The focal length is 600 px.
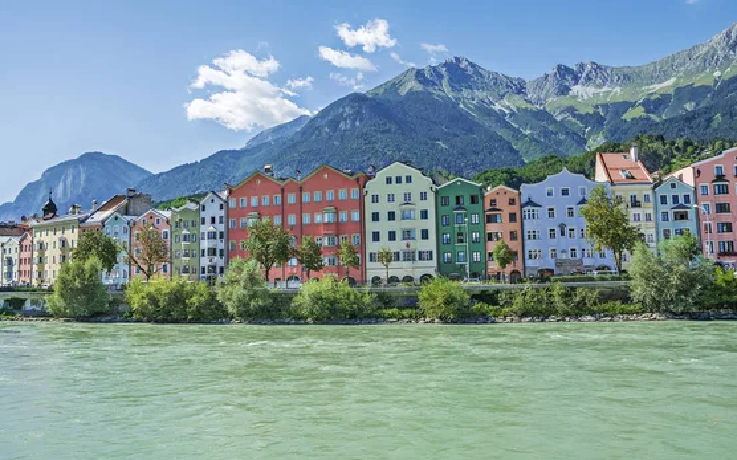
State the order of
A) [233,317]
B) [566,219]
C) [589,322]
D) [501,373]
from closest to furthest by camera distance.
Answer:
1. [501,373]
2. [589,322]
3. [233,317]
4. [566,219]

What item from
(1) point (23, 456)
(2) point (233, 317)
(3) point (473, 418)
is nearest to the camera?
(1) point (23, 456)

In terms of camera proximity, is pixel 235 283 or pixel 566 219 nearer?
pixel 235 283

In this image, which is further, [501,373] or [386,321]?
[386,321]

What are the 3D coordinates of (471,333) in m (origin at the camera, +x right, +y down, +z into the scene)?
(7.61, 7.66, 44.34)

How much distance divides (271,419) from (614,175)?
66.8 metres

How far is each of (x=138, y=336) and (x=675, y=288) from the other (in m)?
44.9

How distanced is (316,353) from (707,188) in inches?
2331

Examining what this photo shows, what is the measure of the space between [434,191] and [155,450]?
61.5 meters

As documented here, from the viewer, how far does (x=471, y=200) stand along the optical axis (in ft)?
245

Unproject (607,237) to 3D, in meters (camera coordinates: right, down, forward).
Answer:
(23.08, 0.77, 57.60)

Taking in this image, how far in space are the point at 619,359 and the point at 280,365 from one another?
17.2 metres

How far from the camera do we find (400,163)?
77.4 metres

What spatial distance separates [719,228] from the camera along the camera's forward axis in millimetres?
71348

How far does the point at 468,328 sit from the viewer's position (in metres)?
48.6

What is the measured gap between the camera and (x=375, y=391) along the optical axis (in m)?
23.7

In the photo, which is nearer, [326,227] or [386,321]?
[386,321]

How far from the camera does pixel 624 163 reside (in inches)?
3075

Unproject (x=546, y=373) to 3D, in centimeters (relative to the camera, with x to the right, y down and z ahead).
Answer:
(795, 639, 2669)

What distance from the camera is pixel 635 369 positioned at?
27.3 m

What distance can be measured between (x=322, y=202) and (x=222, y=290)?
22721 millimetres

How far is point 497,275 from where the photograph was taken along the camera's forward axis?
238ft

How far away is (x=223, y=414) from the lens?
2055cm
